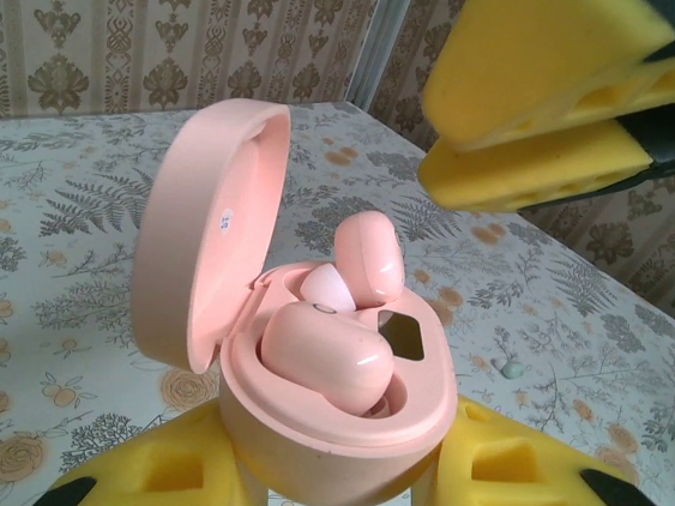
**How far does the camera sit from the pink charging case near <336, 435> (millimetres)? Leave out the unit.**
61

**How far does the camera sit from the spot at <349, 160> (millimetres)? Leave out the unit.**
706

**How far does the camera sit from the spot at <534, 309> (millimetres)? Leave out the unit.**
551

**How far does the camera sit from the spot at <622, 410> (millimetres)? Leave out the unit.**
462

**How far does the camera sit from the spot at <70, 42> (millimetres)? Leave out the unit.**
535

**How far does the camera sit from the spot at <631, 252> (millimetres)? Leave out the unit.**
715

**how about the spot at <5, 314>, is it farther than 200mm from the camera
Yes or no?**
yes

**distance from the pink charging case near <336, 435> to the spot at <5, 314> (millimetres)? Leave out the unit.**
351

